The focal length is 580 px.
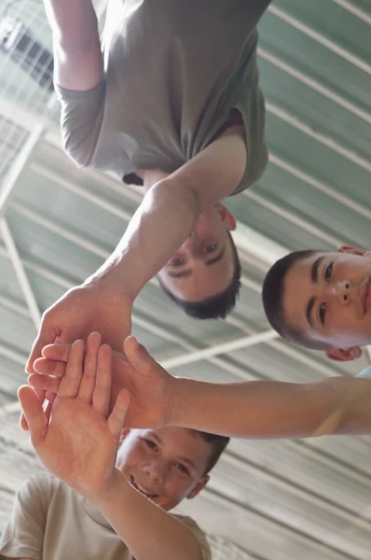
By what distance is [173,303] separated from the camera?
5.92 ft

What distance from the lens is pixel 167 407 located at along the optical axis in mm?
717

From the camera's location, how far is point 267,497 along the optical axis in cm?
215

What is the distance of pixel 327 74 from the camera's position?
5.13 feet

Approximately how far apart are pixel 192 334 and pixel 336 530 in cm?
93

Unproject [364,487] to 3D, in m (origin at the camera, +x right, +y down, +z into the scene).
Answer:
(0.63, 0.73, 2.04)

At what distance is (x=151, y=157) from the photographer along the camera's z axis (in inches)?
48.4

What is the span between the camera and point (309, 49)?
1.54 meters

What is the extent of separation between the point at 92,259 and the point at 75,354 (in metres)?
1.13

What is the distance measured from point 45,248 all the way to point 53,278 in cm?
10

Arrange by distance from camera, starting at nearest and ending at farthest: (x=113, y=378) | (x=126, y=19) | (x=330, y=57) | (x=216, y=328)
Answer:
(x=113, y=378) < (x=126, y=19) < (x=330, y=57) < (x=216, y=328)

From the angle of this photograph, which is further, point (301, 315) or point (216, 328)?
point (216, 328)

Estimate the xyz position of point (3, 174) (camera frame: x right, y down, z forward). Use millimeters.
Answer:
(-506, -294, 1618)

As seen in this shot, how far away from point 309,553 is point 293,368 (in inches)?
30.0

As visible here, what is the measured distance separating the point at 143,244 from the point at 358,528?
1.63 metres

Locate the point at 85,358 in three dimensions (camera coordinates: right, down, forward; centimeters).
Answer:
(-12, 9, 69)

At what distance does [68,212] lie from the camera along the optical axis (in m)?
1.71

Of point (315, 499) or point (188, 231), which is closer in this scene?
point (188, 231)

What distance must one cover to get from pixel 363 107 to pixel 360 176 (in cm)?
19

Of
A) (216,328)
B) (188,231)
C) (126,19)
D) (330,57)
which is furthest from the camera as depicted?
(216,328)

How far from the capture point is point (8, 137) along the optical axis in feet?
5.09

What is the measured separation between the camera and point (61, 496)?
102 centimetres

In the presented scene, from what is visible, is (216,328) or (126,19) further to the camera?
(216,328)
